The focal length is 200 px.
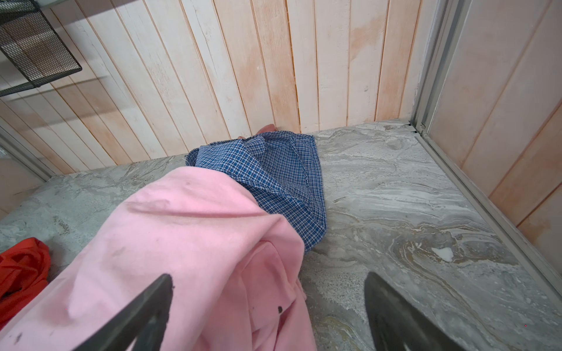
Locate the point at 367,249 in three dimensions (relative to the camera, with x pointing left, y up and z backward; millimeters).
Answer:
(-139, -101, -273)

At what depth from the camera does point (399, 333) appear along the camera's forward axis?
72 mm

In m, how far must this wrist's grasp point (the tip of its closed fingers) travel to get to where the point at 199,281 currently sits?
0.052

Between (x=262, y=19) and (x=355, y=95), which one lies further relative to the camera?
(x=355, y=95)

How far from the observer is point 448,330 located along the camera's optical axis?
201mm

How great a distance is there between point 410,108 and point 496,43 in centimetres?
18.0

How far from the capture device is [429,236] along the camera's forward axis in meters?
0.266

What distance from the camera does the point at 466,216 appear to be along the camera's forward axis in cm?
27.4

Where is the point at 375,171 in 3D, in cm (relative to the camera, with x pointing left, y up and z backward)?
(-20.3, 0.1, -36.6)

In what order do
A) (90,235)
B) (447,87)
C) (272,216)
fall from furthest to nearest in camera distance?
(90,235) → (447,87) → (272,216)

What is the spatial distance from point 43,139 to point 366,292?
938 millimetres

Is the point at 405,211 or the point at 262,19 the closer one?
the point at 405,211

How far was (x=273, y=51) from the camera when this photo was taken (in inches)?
16.73

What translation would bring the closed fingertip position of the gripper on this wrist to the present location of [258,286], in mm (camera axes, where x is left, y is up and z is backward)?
(7, -41, -73)

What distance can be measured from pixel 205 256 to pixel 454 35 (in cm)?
51.9

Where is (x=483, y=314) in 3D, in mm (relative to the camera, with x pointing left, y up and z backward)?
(-225, -138, -203)

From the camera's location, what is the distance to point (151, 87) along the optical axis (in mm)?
496

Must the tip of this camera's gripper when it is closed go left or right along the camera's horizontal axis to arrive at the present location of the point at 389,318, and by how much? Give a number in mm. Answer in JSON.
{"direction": "right", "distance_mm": 49}

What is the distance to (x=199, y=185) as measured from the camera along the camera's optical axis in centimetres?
21.4

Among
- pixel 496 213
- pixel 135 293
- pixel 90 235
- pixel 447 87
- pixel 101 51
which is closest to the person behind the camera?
pixel 135 293

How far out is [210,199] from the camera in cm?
19.7

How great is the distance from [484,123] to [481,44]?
0.119 m

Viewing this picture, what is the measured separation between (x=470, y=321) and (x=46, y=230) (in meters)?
0.789

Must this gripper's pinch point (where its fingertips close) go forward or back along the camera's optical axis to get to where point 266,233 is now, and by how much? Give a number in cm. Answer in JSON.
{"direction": "forward", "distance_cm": 7.4}

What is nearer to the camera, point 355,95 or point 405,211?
point 405,211

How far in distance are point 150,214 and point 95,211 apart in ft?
1.466

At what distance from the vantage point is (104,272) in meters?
0.137
